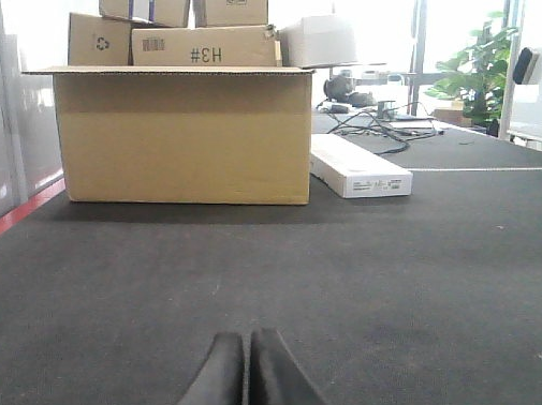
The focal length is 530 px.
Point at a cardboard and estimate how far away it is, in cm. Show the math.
Pixel: (150, 134)
Endpoints: (60, 134), (309, 136)
Size in the image = √((309 - 60)² + (136 - 134)²) = 249 px
Physical size ≈ 44.6 cm
Distance = focal length × physical size / size in the image = 530 × 44.6 / 249 = 94.9 cm
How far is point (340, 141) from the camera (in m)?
1.393
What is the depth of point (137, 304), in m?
0.589
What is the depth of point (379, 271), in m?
0.682
